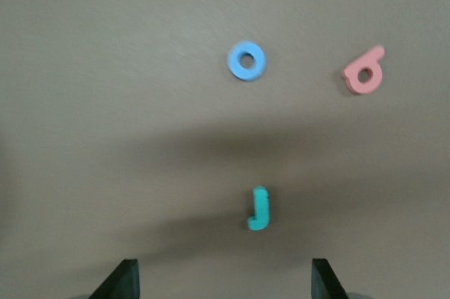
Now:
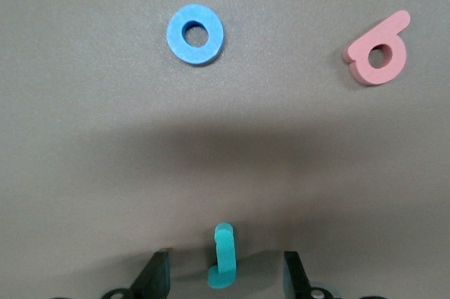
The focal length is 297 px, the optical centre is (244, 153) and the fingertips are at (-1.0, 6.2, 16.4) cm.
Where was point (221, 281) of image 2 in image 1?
[259, 225]
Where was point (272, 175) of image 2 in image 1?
[292, 154]
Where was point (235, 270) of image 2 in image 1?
[268, 217]
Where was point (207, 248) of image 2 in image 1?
[247, 204]
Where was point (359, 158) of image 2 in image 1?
[352, 143]
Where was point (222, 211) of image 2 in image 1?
[258, 178]
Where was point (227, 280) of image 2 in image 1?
[262, 224]
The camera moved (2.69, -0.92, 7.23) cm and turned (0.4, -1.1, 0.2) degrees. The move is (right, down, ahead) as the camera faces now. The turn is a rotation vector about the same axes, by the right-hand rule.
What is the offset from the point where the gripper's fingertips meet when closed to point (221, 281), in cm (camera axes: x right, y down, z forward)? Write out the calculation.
In image 1: (259, 225)
Lens distortion: small
Corrected for the turn = (259, 225) rotated by (-0.4, 1.1, -0.2) degrees = (265, 227)
Shift in y = 227 - 281 = -54 px
Pixels from centre = 227 - 153 = 74 px
Depth = (focal length * move down - pixels from centre * move ahead) / shift = (297 * (-0.92) - 74 * 7.23) / (-54) = (-273.24 - 535.02) / (-54) = -808.26 / (-54) = 15.0 cm
Right of the camera = (x - centre x) * depth / focal length = (221 - 244) * 15.0 / 297 = -1.2 cm
Down from the camera = (y - centre y) * depth / focal length = (281 - 153) * 15.0 / 297 = 6.5 cm
Offset = (right, down, depth) - fingertips = (-1.2, 6.5, 15.0) - (-1.0, 6.2, 16.4) = (-0.2, 0.3, -1.4) cm
Between the fingers? yes
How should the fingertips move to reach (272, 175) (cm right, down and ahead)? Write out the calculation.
In image 1: (292, 154)
Lens distortion: small
Corrected for the turn = (292, 154) rotated by (-0.4, 1.1, -0.2) degrees = (298, 156)
Shift in x = 298 - 272 = 26 px
Pixels from centre = 298 - 244 = 54 px
Depth = (focal length * move right - pixels from centre * move ahead) / shift = (297 * 2.69 - 54 * 7.23) / 26 = (798.93 - 390.42) / 26 = 408.51 / 26 = 15.7 cm
Right of the camera = (x - centre x) * depth / focal length = (272 - 244) * 15.7 / 297 = 1.5 cm
Down from the camera = (y - centre y) * depth / focal length = (175 - 153) * 15.7 / 297 = 1.2 cm
Offset = (right, down, depth) - fingertips = (1.5, 1.2, 15.7) - (-1.0, 6.2, 16.4) = (2.5, -5.0, -0.7) cm
Between the fingers? no
